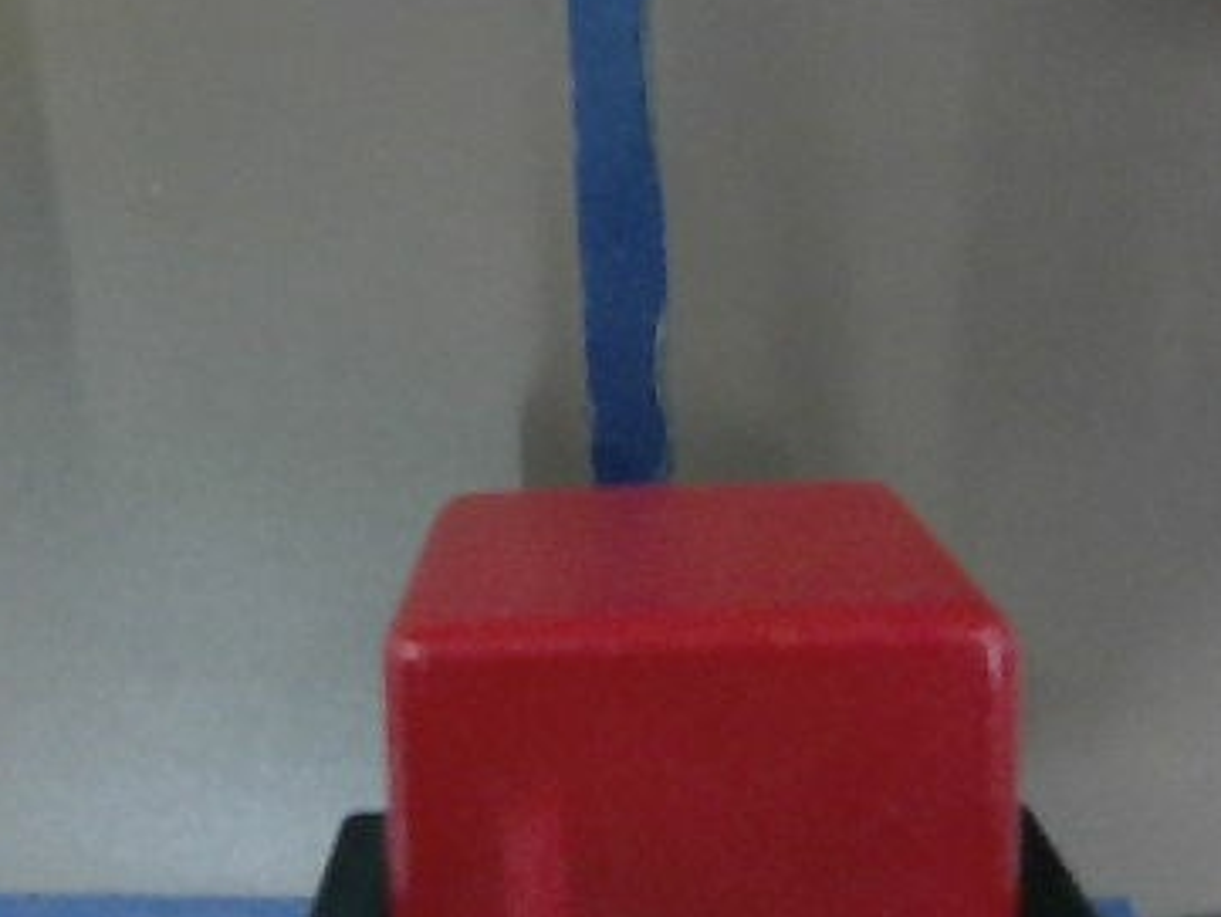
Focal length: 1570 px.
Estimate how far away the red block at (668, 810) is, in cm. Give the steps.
True span ≈ 5.1 cm
Edges: (390, 810), (1019, 810)
Span in the image = 1019 - 390 = 629 px
Distance = focal length · true span / span in the image = 1570 · 5.1 / 629 = 12.7 cm
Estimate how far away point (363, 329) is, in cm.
18.5
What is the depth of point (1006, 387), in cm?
17.5
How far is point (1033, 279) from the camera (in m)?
0.174
